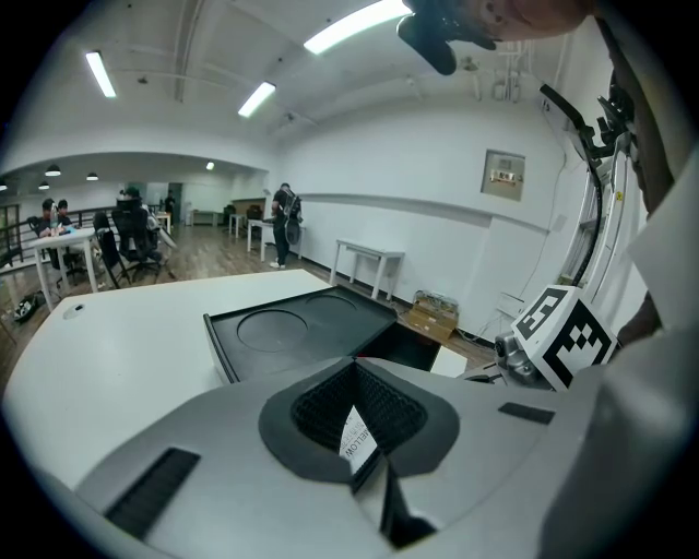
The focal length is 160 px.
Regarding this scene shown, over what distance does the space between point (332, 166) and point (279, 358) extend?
3280 mm

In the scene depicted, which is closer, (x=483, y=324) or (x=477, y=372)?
(x=477, y=372)

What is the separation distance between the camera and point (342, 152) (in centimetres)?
248.0

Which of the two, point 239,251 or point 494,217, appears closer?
point 494,217

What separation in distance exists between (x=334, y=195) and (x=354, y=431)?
10.210ft

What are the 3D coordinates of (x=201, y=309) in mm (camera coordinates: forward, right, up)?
(270, -310, -66)

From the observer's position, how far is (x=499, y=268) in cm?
148.9

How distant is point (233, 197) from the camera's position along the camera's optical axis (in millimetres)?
4359

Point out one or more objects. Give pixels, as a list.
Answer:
- thin white slip packet (357, 439)

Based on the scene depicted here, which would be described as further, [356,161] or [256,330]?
[356,161]

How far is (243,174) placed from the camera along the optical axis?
4139mm

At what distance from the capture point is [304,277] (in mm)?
557

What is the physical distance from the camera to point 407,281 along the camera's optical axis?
2233mm

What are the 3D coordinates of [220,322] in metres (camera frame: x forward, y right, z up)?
(0.161, -0.154, -0.052)

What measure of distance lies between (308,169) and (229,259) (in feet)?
7.78

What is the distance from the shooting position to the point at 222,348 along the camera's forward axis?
0.397 feet

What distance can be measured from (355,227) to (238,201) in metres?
4.36

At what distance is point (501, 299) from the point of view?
150.5cm
